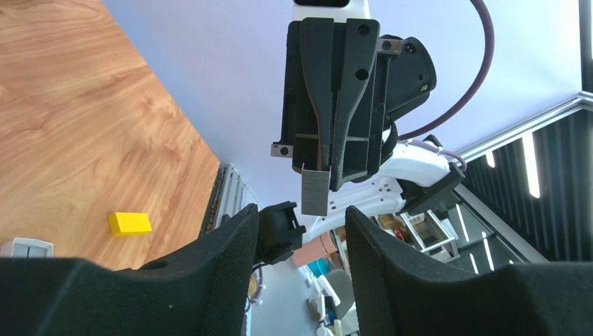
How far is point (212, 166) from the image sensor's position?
0.687m

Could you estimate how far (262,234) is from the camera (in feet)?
1.634

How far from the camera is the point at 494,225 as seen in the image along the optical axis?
3.684 meters

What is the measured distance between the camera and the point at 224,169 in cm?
78.7

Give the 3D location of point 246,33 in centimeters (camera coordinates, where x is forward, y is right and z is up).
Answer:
(65.2, -12.0, 29.7)

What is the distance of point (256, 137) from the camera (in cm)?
77.2

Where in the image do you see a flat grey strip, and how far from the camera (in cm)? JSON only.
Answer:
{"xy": [315, 195], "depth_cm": 14.3}

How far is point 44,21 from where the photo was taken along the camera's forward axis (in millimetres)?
393

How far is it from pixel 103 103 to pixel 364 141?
399mm

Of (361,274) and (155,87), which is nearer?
(361,274)

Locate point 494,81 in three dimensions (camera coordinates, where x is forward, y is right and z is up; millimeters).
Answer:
(741, 476, 222)

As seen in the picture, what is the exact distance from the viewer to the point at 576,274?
3.3 centimetres

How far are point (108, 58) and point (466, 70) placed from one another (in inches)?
29.52

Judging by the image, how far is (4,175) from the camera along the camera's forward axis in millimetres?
259

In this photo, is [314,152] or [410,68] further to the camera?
[410,68]

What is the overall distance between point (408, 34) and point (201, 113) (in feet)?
1.671

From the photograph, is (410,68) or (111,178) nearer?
(410,68)

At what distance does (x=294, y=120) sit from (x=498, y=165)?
413.8cm
